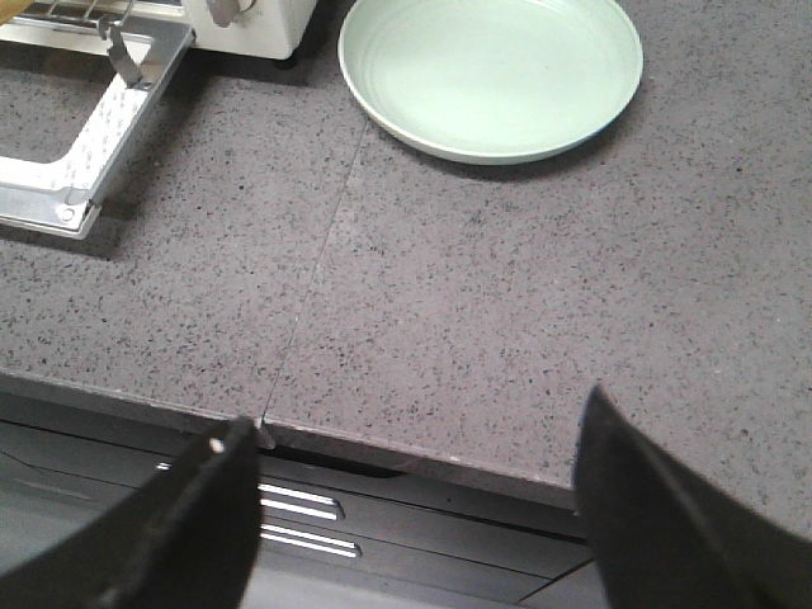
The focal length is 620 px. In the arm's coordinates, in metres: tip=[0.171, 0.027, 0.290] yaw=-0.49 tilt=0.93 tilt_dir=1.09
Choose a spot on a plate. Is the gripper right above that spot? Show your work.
Plate: at (475, 81)
Spot straight below the gripper: (425, 594)
Offset right in the image ≈ 0.045 m
Offset up in the image ≈ 0.314 m
Image right, in the arm's axes = (cos(yaw), sin(yaw)) = (cos(-0.49), sin(-0.49)) = (0.882, -0.471)
Image up, in the arm's axes = (-sin(yaw), cos(yaw)) = (0.471, 0.882)
Move = offset right · image right + offset up · image up = 0.045 · (0.882, -0.471) + 0.314 · (0.471, 0.882) = (0.188, 0.256) m
New position = tip + move = (0.171, 0.027) + (0.188, 0.256) = (0.359, 0.283) m
Distance to move = √(0.188² + 0.256²) = 0.318 m
Lined up (within 0.02 m)? 0.318 ≥ 0.02, so no
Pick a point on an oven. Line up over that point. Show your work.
Oven: at (55, 197)
Spot straight below the gripper: (425, 594)
Offset right in the image ≈ -0.192 m
Offset up in the image ≈ 0.190 m
Image right, in the arm's axes = (cos(yaw), sin(yaw)) = (cos(-0.49), sin(-0.49)) = (0.882, -0.471)
Image up, in the arm's axes = (-sin(yaw), cos(yaw)) = (0.471, 0.882)
Move = offset right · image right + offset up · image up = -0.192 · (0.882, -0.471) + 0.190 · (0.471, 0.882) = (-0.080, 0.258) m
New position = tip + move = (0.171, 0.027) + (-0.080, 0.258) = (0.091, 0.285) m
Distance to move = √((-0.080)² + 0.258²) = 0.270 m
Lined up before the move (within 0.02 m)? 0.270 ≥ 0.02, so no
